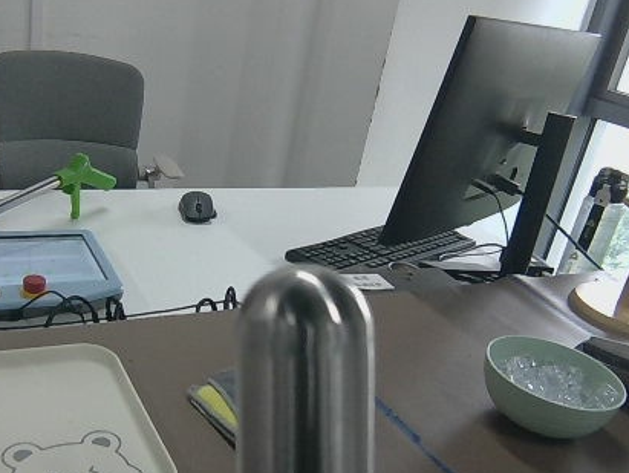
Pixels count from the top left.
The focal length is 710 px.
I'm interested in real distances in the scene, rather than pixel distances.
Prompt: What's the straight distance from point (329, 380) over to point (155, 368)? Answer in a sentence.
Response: distance from point (329, 380) to point (155, 368) is roughly 0.612 m

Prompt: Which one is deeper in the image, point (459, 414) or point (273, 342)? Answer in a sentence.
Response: Between point (273, 342) and point (459, 414), the greater distance from the camera belongs to point (459, 414).

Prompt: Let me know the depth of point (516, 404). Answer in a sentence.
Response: From the lens, point (516, 404) is about 0.686 m away.

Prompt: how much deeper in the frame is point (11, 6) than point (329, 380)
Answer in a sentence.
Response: The depth gap between point (329, 380) and the farther point (11, 6) is 2.261 m.

